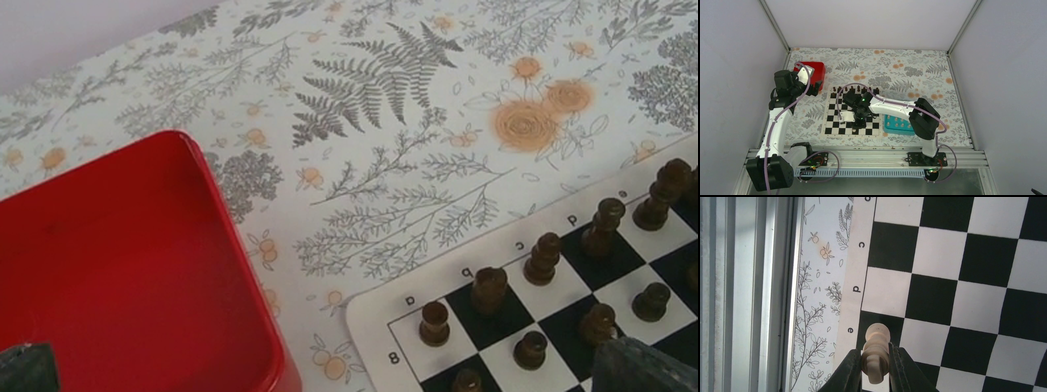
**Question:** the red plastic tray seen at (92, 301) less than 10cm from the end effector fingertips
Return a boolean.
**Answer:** false

